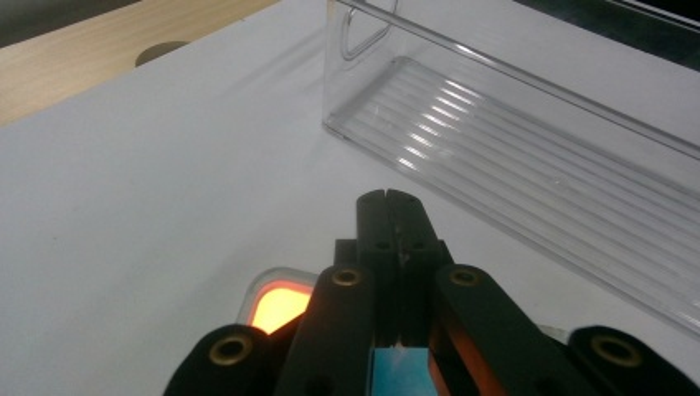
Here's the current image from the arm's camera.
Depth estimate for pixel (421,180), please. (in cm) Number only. 18
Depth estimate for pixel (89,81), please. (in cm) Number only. 22
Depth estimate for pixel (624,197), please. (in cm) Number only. 19
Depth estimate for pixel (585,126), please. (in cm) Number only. 22
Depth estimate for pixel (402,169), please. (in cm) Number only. 18
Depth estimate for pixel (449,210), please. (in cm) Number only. 17
